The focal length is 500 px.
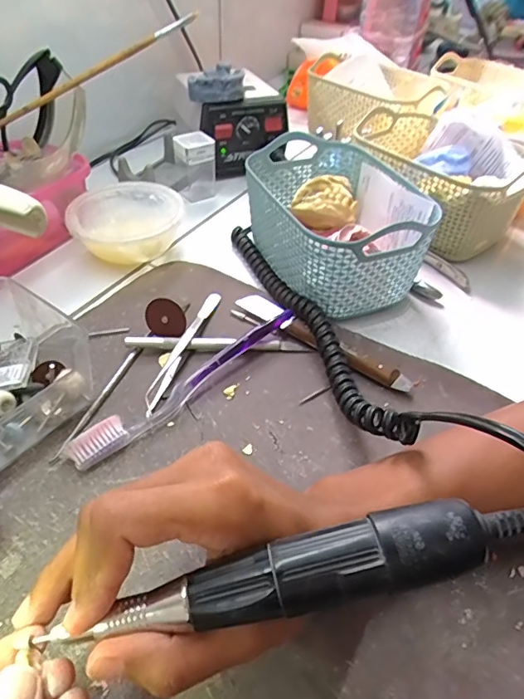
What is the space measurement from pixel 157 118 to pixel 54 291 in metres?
0.366

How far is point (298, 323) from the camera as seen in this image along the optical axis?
1.272ft

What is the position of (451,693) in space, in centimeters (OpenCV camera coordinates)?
(8.6, 15.6, 22.9)

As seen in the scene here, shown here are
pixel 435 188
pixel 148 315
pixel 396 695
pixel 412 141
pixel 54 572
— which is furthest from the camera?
pixel 412 141

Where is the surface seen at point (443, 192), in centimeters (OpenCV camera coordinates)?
(15.8, -13.6, 43.7)

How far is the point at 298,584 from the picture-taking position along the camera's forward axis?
173 mm

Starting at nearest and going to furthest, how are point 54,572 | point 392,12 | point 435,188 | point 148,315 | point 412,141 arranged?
point 54,572, point 148,315, point 435,188, point 412,141, point 392,12

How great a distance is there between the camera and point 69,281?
17.29 inches

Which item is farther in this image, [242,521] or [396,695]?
[396,695]

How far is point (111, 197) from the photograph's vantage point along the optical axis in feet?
1.552

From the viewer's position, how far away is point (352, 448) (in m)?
0.324

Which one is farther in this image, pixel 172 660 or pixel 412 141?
pixel 412 141

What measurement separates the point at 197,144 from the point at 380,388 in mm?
320

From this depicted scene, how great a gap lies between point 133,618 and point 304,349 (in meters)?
0.241

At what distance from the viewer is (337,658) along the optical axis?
0.239m

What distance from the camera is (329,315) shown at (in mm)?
407

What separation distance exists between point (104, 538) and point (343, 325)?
28.1 centimetres

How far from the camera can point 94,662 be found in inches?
6.76

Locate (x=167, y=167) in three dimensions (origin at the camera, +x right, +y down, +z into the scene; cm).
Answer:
(-11.1, -21.4, 59.3)

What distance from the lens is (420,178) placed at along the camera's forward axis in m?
0.446

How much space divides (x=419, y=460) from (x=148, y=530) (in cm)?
15.6

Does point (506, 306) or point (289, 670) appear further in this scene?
point (506, 306)

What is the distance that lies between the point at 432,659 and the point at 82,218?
414mm
